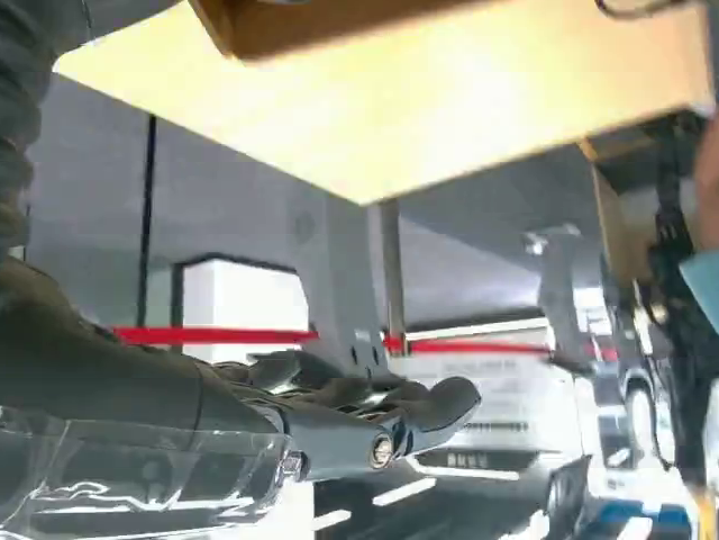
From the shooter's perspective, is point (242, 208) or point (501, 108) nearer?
point (501, 108)

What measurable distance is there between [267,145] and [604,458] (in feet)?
23.359

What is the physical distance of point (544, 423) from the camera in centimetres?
685.3

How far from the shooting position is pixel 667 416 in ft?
5.652

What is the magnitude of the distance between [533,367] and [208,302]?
5.244 m

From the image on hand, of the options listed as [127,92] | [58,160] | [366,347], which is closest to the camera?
[127,92]

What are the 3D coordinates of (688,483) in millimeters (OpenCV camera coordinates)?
(1105, 716, 1616)

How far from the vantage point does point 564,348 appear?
10.658ft

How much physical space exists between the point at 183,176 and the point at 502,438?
6375mm

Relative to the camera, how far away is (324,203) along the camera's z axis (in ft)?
4.867

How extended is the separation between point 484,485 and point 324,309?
22.158ft

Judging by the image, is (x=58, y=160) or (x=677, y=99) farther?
(x=58, y=160)

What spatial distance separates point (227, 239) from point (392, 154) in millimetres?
2748

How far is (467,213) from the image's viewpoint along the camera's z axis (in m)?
2.997

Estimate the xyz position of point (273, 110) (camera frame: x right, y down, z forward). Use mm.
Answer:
(-80, -148, 451)

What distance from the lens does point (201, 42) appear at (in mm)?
357

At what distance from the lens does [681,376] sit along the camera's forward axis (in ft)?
5.542

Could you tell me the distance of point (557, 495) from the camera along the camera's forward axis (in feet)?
14.513

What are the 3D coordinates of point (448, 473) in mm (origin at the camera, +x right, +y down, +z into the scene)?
(1361, 3092, 7366)

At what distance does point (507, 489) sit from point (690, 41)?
24.922 feet

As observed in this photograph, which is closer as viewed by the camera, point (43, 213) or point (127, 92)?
point (127, 92)

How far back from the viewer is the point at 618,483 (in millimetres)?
5975

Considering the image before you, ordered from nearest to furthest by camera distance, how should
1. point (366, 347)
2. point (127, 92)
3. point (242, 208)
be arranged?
1. point (127, 92)
2. point (366, 347)
3. point (242, 208)
